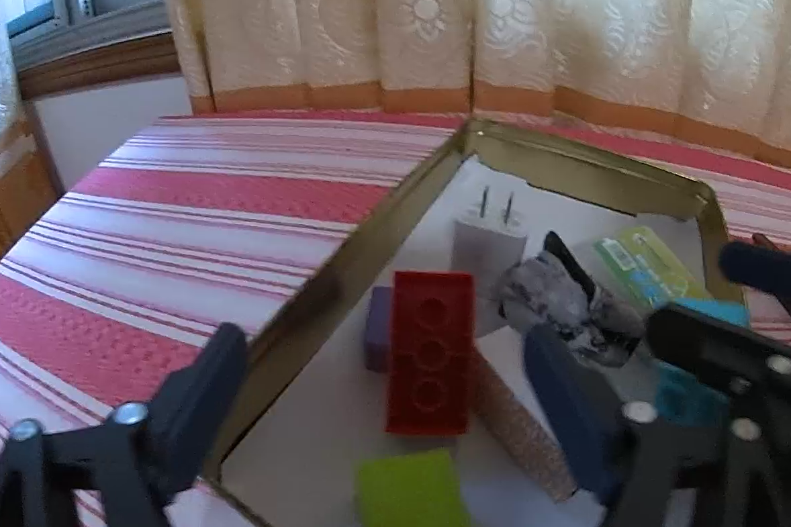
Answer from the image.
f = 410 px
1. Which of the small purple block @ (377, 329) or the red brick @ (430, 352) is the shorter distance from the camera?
The red brick.
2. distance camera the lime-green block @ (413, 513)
0.101 m.
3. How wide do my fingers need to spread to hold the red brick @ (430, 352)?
0.032 m.
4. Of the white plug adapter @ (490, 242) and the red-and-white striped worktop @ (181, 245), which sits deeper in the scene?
The red-and-white striped worktop.
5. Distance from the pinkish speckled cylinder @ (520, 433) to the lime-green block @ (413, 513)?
0.054 m.
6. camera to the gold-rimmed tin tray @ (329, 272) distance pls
0.175 m.
